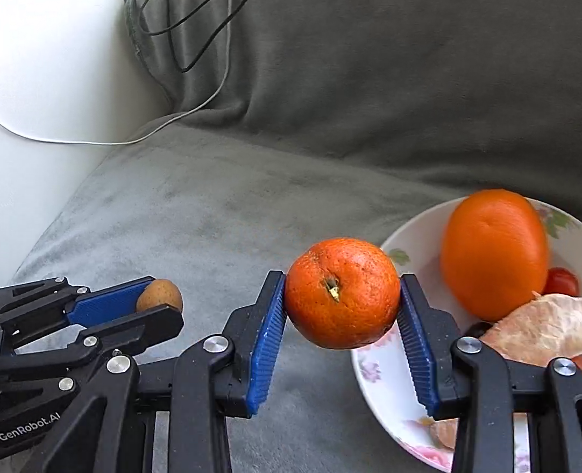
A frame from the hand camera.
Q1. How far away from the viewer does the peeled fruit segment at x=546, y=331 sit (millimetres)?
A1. 119 mm

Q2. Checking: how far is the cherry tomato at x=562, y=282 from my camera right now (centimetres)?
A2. 14.3 cm

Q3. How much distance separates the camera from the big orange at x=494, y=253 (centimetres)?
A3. 14.3 cm

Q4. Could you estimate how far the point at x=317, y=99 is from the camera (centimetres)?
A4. 29.4 cm

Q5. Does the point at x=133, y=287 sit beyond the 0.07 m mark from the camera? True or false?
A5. True

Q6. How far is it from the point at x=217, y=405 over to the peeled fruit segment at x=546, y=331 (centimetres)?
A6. 14.6 cm

